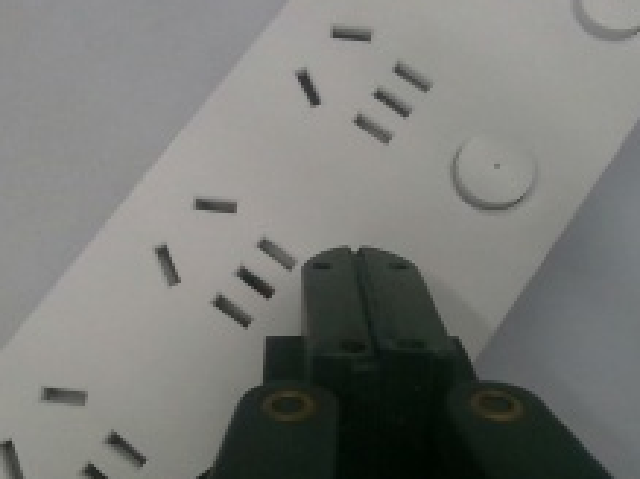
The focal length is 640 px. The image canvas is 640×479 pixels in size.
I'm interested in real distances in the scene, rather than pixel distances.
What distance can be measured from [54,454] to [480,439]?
2.89 inches

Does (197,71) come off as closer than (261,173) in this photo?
No

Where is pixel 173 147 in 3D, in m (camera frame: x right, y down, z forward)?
(-0.027, -0.017, 0.116)

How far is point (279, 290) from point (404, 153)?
34mm

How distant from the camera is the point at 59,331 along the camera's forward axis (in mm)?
108

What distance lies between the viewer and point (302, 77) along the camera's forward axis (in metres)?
0.122

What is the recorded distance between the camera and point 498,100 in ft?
0.397

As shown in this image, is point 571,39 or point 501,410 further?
point 571,39

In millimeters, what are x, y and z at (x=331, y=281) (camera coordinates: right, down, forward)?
(1, 6, 87)

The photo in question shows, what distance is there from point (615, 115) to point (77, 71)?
0.119m

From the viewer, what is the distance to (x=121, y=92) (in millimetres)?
152

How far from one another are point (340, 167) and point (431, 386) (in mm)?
53

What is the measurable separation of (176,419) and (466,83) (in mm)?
80

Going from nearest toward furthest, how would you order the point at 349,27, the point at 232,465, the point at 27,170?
1. the point at 232,465
2. the point at 349,27
3. the point at 27,170

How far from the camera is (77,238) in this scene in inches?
5.63

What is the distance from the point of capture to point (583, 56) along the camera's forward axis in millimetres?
124

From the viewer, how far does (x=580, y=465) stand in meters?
0.061

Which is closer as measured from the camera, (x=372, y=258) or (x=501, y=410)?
(x=501, y=410)

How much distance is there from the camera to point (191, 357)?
0.107 meters

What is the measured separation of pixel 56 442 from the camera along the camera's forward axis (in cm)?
10.3

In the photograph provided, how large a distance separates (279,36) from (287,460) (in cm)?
8.6

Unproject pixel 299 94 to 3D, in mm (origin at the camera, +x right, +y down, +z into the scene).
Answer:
(-4, -27, 120)

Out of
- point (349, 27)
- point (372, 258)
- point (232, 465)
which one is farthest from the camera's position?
point (349, 27)
